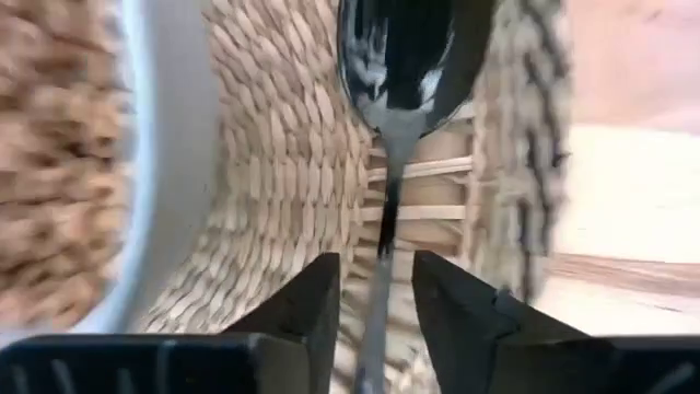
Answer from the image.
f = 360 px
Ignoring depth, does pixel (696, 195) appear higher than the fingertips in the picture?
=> Yes.
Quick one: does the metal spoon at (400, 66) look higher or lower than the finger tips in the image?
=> The metal spoon at (400, 66) is higher in the image.
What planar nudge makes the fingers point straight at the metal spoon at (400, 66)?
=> Adjust 0.6 cm right and 5.6 cm up.
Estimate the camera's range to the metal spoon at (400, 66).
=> 11.2 cm.
